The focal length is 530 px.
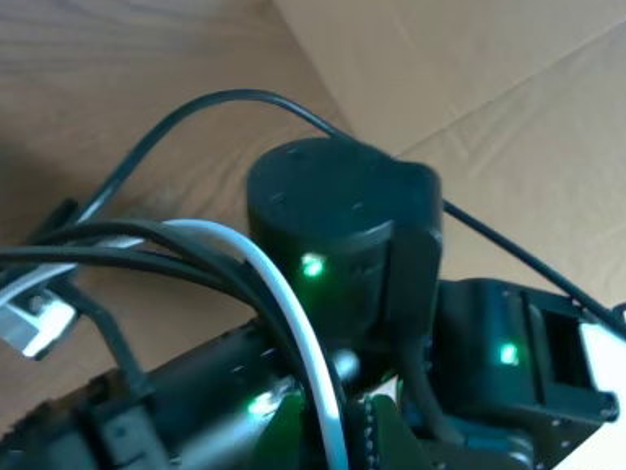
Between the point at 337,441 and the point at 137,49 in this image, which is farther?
the point at 137,49

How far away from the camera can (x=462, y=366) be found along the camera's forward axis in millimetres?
207

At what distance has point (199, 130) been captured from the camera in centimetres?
61.4

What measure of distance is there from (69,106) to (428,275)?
426 millimetres

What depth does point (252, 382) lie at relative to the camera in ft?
0.66

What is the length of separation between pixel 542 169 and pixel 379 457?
86.6 centimetres

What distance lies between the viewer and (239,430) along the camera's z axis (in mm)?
193

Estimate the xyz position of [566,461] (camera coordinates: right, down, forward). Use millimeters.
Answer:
(108, 96, 216)

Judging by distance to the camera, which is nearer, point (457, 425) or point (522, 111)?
point (457, 425)

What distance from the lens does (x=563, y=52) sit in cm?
77.5

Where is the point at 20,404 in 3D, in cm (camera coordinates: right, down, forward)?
(-19.1, 11.1, 35.5)

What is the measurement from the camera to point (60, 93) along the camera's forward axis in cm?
48.8

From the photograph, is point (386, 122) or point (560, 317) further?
point (386, 122)

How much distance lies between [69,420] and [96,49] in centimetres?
47.5

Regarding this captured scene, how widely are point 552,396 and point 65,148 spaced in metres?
0.43

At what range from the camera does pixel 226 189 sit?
609mm

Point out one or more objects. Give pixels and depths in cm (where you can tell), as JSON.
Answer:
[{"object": "cardboard sheet", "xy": [582, 77], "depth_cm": 77.5}, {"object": "white cable", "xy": [282, 296]}]

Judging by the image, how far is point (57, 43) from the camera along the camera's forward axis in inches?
20.06
